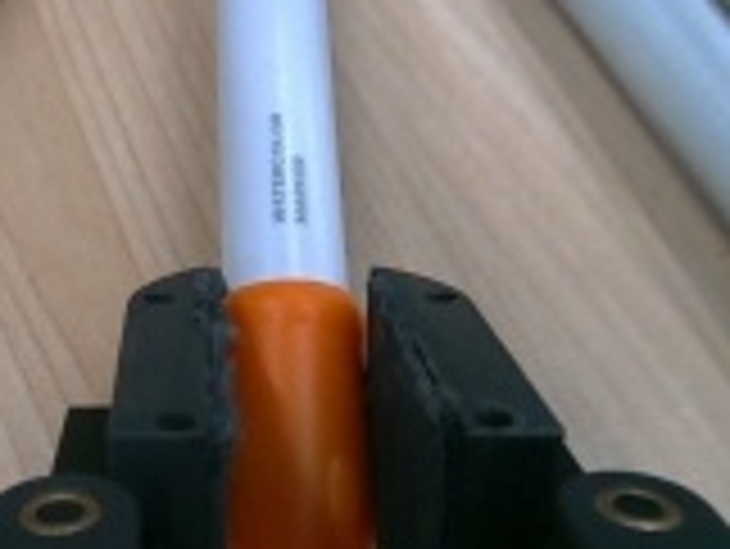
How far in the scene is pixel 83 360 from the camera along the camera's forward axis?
0.12m

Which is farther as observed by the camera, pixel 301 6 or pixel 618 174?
pixel 618 174

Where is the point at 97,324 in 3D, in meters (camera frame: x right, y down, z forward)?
(-0.035, 0.006, 0.124)

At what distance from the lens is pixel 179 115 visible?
138 millimetres

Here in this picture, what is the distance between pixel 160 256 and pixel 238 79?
2.9cm

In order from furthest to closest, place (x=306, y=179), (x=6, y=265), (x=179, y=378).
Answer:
(x=6, y=265) → (x=306, y=179) → (x=179, y=378)

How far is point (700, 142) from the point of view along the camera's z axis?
138 millimetres

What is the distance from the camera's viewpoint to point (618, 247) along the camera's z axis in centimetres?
14.1

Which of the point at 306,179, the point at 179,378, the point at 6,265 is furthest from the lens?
the point at 6,265

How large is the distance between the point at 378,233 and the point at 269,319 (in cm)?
4.5

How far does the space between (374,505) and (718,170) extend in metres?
0.07

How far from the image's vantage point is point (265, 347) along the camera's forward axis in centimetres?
9.2

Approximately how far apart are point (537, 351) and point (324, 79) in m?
0.05

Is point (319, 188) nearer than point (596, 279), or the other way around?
point (319, 188)

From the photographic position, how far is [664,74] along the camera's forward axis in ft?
0.46

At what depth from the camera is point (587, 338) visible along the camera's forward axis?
0.441 ft

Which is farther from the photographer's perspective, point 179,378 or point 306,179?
point 306,179

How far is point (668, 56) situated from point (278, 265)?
2.83 inches

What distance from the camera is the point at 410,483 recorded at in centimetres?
8.0

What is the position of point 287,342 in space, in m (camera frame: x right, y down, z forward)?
(-0.007, 0.006, 0.092)

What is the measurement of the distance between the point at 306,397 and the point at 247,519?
0.01 m

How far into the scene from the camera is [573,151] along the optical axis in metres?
0.15

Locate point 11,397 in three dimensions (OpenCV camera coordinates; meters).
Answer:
(-0.044, 0.015, 0.118)
